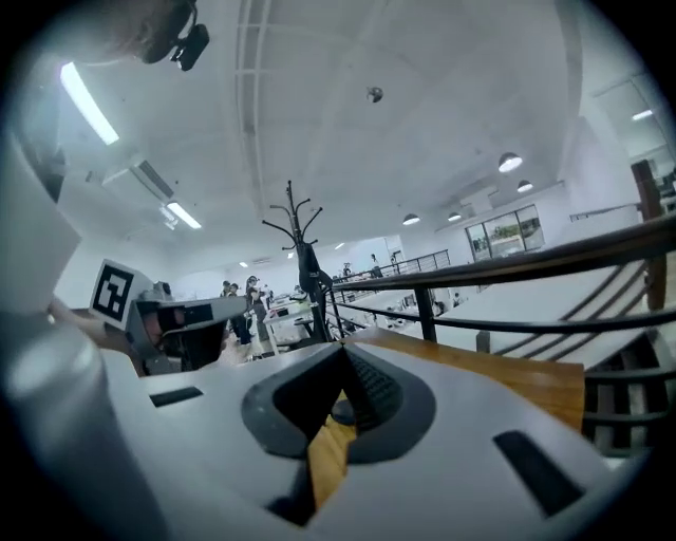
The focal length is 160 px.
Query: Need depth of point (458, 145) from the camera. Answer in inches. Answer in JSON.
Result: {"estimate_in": 106.9}
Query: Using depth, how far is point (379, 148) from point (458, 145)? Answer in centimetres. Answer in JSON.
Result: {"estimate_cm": 201.6}
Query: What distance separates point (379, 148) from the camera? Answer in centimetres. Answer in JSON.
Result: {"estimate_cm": 291.7}
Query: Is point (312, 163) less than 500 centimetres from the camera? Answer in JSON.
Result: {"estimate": true}
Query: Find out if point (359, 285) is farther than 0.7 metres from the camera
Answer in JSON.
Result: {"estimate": true}
